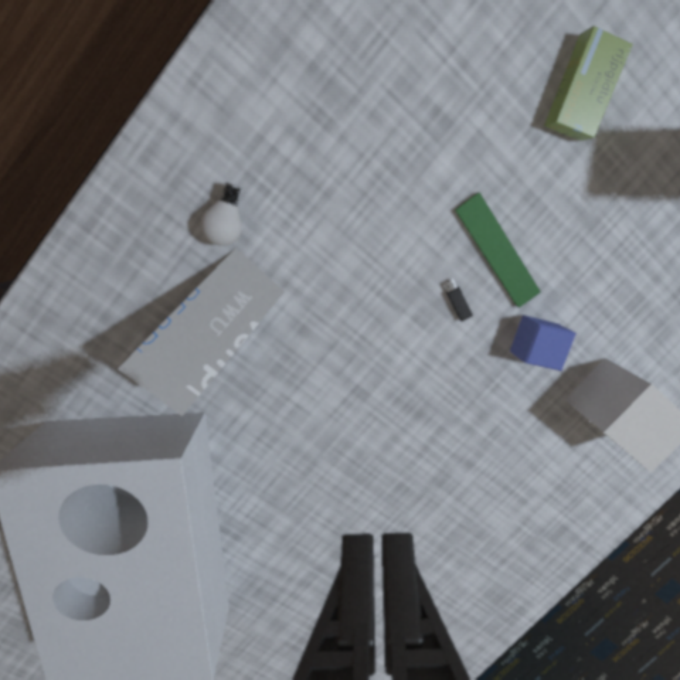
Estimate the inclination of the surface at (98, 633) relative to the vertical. 90°
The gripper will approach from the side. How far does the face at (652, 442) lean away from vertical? 90°
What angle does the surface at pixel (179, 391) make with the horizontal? 41°
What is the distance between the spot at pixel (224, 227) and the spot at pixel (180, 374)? 4 in
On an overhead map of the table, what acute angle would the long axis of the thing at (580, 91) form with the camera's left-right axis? 73°
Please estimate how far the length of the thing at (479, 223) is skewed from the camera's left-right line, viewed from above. 53°
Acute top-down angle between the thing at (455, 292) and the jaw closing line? 63°
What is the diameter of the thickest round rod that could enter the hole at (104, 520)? 2 in
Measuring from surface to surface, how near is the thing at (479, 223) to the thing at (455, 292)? 1 in
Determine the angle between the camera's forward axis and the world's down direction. 17°
